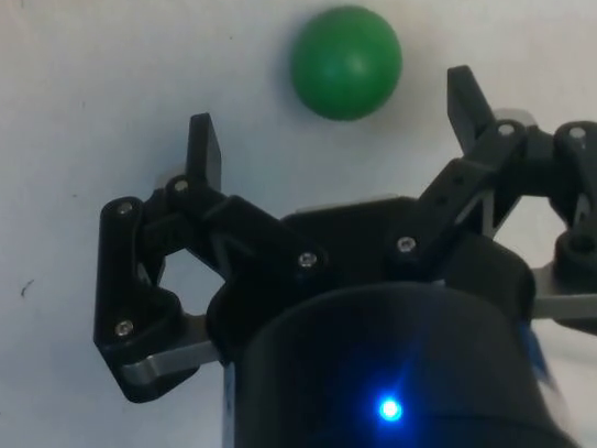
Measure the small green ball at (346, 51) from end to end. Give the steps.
True span ~ 4.2 cm
Opposite edges: (346, 7), (346, 119)
Span in the image = 119 - 7 = 112 px
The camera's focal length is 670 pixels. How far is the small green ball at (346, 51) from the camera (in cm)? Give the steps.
Distance from the camera = focal length * true span / span in the image = 670 * 4.2 / 112 = 25.1 cm
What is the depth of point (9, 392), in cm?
43.7
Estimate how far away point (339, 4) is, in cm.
27.1
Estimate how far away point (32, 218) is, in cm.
34.2
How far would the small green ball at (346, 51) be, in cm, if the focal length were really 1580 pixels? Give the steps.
Distance from the camera = focal length * true span / span in the image = 1580 * 4.2 / 112 = 59.2 cm
